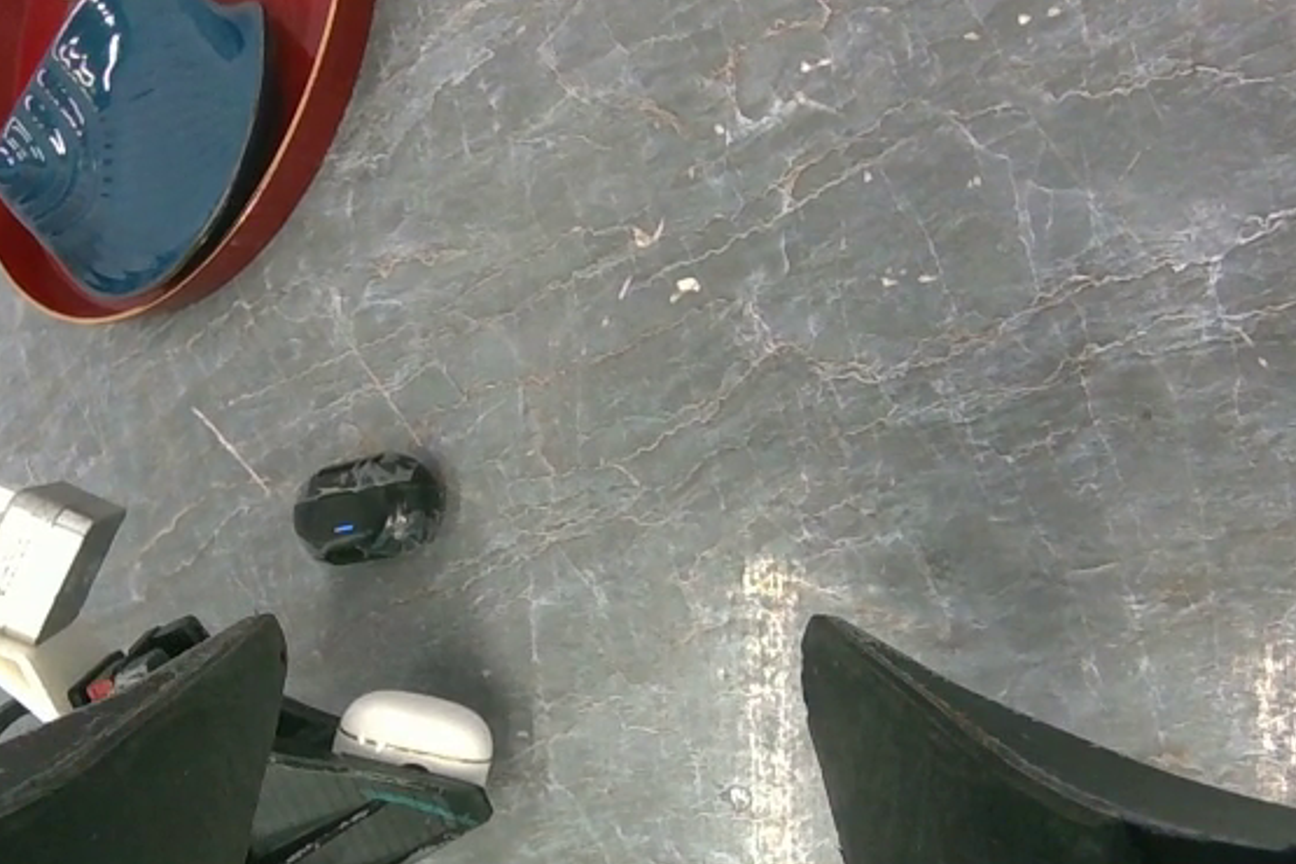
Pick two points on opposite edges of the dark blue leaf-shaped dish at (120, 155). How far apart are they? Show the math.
Actual span ≈ 14.4 cm
Edges: (62, 265), (211, 3)
Span in pixels = √((211 - 62)² + (265 - 3)²) = 301 px
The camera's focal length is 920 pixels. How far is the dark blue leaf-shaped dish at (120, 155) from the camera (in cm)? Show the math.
Depth = focal length × actual span / span in pixels = 920 × 14.4 / 301 = 44.0 cm
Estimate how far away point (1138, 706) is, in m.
0.230
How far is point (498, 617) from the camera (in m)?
0.337
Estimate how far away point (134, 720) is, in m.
0.099
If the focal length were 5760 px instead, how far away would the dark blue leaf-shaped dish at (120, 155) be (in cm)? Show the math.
Depth = focal length × actual span / span in pixels = 5760 × 14.4 / 301 = 275.6 cm
